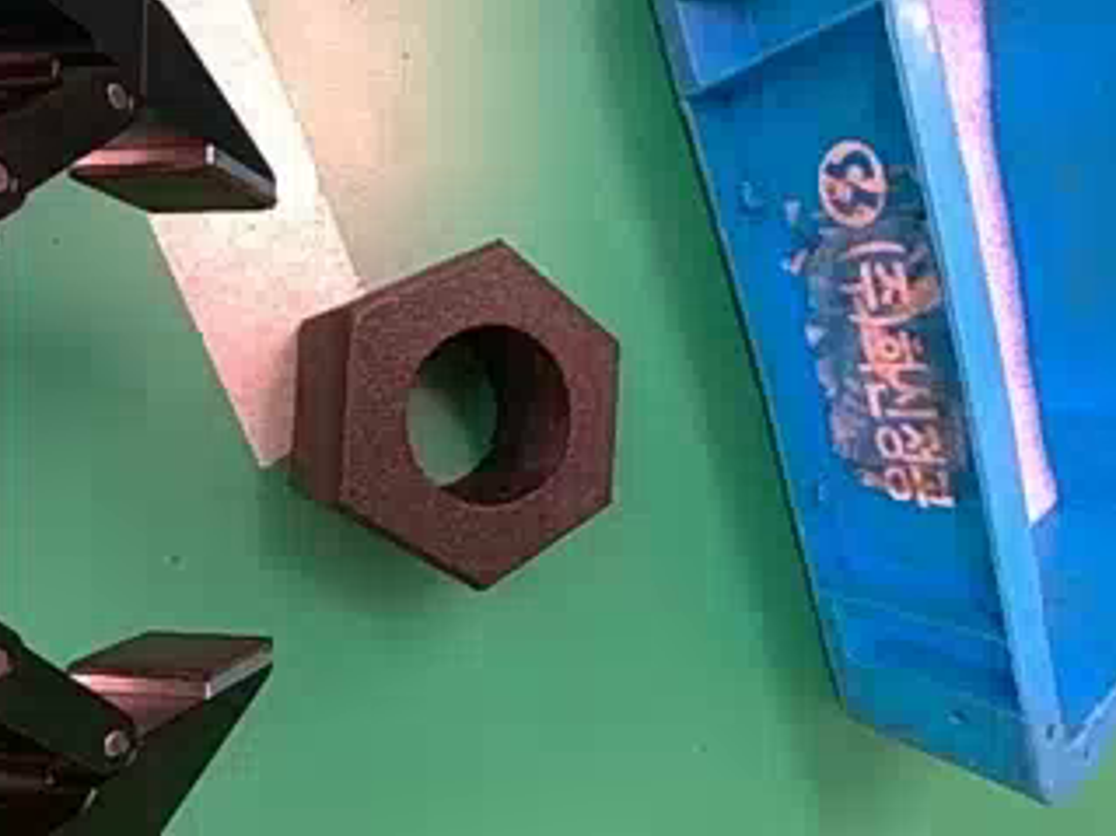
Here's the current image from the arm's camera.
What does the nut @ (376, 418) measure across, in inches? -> 3.8 in
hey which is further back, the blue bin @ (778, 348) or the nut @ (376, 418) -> the blue bin
